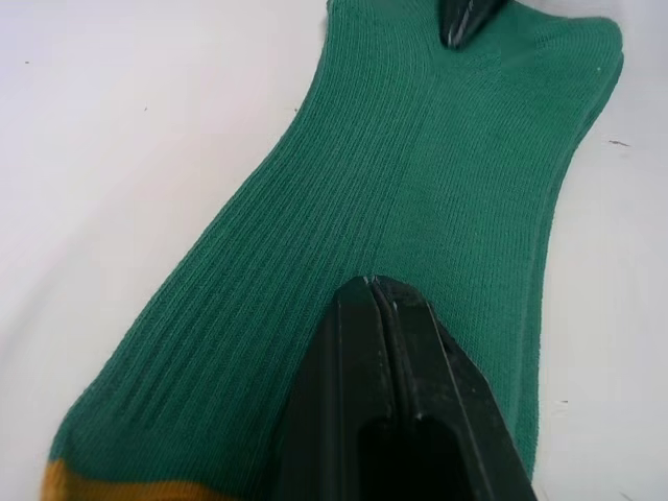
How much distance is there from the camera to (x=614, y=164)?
13.8cm

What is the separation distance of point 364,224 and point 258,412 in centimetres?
5.2

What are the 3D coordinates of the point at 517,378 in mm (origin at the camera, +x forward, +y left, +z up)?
(93, -42, -29)

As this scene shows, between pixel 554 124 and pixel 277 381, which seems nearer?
pixel 277 381

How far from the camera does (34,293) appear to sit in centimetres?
11.7

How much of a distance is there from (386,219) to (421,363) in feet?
0.167

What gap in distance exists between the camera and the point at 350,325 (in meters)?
0.068

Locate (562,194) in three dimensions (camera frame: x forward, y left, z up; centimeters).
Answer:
(12.5, -7.0, 1.7)

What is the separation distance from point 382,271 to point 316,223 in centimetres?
2.1

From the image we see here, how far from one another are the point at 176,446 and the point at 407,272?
6.1 centimetres

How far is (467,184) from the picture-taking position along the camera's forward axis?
11.3 centimetres

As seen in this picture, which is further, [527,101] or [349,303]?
[527,101]

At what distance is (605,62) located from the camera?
141 mm

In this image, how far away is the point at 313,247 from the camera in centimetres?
10.0

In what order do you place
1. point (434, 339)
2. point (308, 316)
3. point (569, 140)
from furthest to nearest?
point (569, 140) → point (308, 316) → point (434, 339)

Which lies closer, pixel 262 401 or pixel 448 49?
pixel 262 401

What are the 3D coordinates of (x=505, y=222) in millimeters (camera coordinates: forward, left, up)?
(110, -46, 7)

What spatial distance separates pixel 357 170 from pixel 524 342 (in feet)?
0.200

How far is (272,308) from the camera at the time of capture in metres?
0.089

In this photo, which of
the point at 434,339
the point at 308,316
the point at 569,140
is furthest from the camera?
the point at 569,140

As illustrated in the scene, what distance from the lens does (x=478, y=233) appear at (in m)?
0.107

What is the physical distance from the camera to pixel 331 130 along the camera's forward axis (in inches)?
4.66

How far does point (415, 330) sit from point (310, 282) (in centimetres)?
3.4
